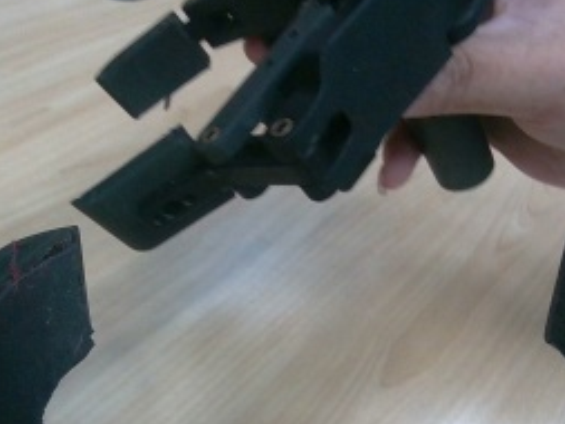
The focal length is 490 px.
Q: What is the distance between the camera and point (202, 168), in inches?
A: 4.9 inches.
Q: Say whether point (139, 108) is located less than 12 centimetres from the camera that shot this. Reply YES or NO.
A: NO.
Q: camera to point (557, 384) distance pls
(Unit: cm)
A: 25.8 centimetres.
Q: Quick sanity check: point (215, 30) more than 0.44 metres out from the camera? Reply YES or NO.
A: NO.
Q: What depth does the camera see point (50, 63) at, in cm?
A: 36.7 centimetres.
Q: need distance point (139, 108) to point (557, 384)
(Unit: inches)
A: 10.0 inches.
